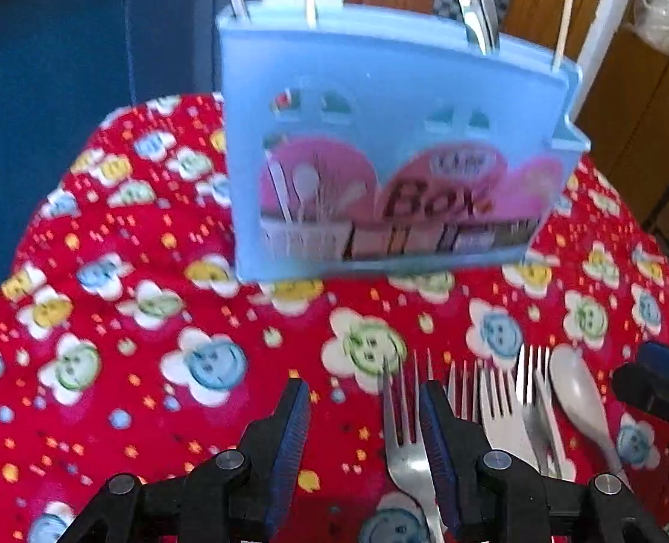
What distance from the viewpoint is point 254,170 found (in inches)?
5.92

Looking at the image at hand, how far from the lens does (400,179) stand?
0.16 m

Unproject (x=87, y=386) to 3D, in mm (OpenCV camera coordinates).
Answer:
(-118, 51, 142)

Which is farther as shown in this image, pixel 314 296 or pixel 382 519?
pixel 314 296

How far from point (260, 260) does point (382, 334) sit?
7.3cm

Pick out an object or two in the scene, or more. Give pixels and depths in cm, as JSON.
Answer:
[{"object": "red flowered tablecloth", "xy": [134, 313], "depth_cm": 17.4}, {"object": "white spoon", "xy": [580, 392], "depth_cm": 16.0}, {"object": "metal fork", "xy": [405, 434], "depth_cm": 14.9}, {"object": "light blue utensil box", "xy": [399, 146], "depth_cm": 14.4}]

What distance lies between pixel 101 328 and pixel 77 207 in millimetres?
141

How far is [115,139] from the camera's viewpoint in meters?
0.30

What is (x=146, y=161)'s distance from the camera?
28.0 cm

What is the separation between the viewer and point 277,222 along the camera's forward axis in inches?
6.70

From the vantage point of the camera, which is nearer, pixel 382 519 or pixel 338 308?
pixel 382 519

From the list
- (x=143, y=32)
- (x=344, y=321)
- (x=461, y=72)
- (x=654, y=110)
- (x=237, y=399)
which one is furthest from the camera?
(x=654, y=110)

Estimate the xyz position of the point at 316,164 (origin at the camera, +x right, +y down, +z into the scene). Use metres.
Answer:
(-0.008, -0.044, 0.147)

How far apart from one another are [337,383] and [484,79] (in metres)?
0.14

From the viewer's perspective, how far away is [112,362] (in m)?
0.15

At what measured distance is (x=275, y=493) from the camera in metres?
0.07

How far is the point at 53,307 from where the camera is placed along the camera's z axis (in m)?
0.17

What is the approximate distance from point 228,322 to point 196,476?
0.355ft
